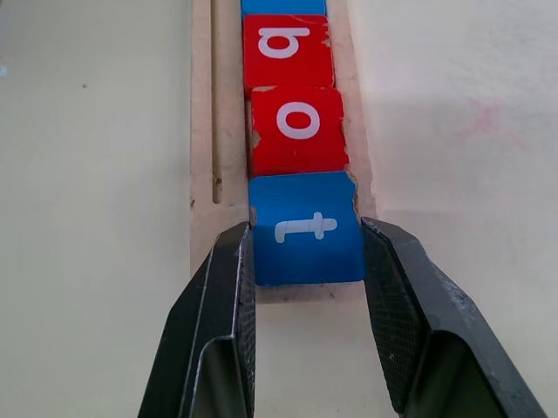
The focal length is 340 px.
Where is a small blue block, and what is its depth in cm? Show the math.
Location: (307, 228)
Endpoints: (303, 175), (310, 283)
Size in pixels = √((310 − 303)² + (283 − 175)²) = 108 px
True size ≈ 3.1 cm
Depth = focal length × true size / size in pixels = 340 × 3.1 / 108 = 9.8 cm
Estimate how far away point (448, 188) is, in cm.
12.2
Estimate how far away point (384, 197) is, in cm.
11.9
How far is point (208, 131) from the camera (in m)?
0.114
